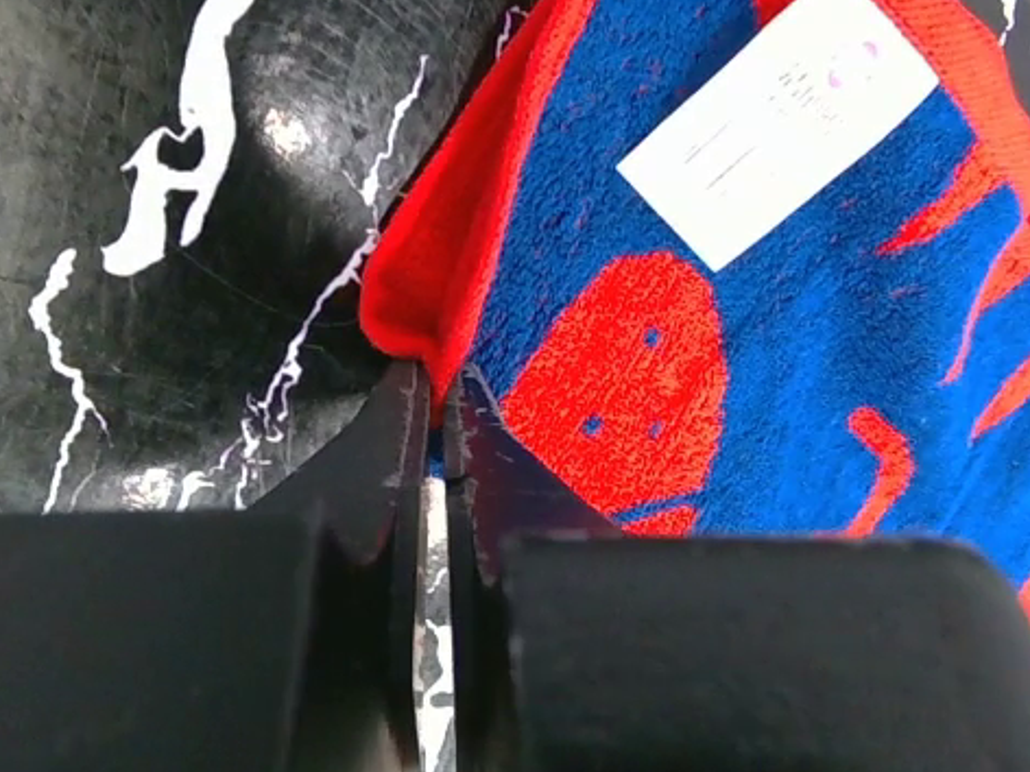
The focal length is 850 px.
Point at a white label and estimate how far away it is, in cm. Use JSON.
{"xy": [823, 83], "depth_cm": 15.0}
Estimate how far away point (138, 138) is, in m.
0.12
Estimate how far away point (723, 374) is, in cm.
17.1
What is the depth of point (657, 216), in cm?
15.5
